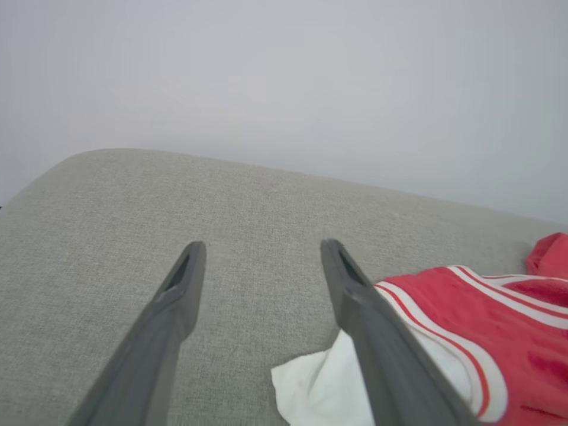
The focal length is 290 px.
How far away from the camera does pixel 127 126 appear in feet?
1.55

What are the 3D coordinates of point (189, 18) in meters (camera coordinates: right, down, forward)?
(-0.130, -0.268, 0.379)

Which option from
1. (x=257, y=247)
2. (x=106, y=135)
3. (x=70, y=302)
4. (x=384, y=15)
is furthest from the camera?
(x=106, y=135)

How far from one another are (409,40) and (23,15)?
55.0 cm

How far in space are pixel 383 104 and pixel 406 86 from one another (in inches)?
1.63

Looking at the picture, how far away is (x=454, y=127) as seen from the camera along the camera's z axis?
48.7cm

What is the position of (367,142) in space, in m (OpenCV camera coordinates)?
(0.141, -0.121, 0.499)

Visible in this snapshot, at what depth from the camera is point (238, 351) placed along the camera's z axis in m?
0.19

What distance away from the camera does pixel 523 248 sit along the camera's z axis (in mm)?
311

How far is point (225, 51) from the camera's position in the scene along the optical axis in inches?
16.00

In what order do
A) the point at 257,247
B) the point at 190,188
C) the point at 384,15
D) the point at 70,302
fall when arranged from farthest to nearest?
the point at 384,15 → the point at 190,188 → the point at 257,247 → the point at 70,302

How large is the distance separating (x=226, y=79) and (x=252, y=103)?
0.05 meters

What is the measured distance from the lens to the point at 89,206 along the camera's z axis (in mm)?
278

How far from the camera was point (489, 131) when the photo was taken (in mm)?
493

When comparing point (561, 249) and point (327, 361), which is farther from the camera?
point (561, 249)

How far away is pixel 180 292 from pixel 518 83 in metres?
0.58

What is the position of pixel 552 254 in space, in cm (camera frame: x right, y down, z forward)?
(25.9, 4.0, 28.6)

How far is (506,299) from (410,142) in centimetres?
32.3

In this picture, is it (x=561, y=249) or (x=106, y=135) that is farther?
(x=106, y=135)

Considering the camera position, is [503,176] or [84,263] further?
[503,176]

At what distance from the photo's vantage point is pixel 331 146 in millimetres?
503

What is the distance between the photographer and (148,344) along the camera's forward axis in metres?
0.07

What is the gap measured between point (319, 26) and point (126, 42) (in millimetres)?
276
